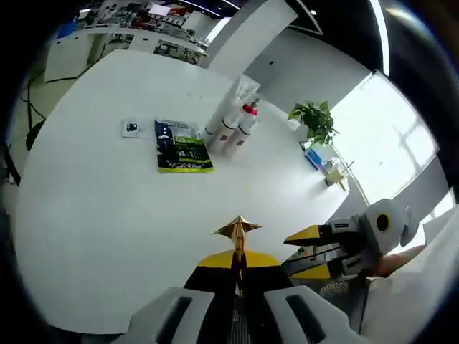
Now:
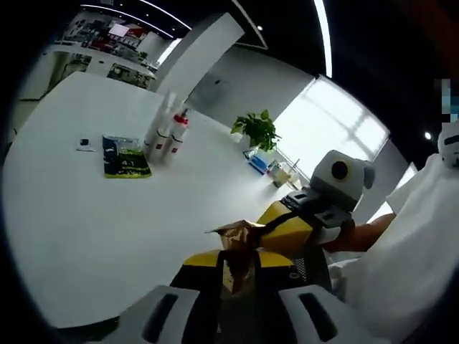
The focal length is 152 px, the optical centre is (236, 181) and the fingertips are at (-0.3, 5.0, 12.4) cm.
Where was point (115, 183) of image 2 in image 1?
[171, 178]
